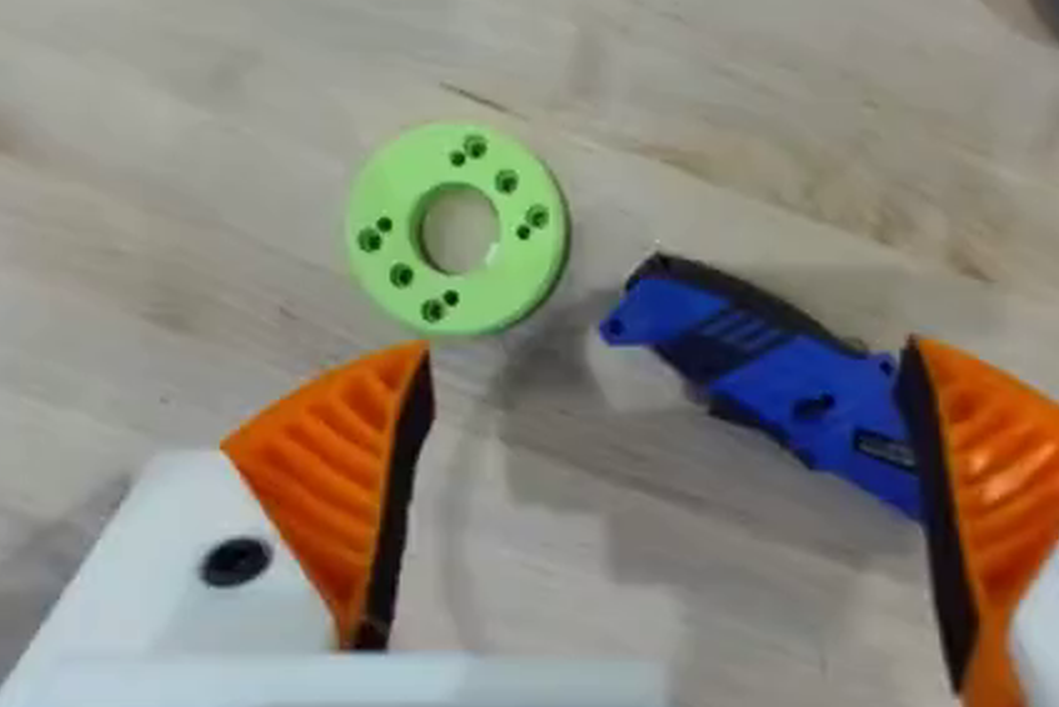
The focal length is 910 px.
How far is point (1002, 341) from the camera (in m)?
0.41
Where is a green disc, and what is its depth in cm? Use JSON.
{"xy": [448, 156], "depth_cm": 37.4}
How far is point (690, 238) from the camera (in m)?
0.40
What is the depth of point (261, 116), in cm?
39.0
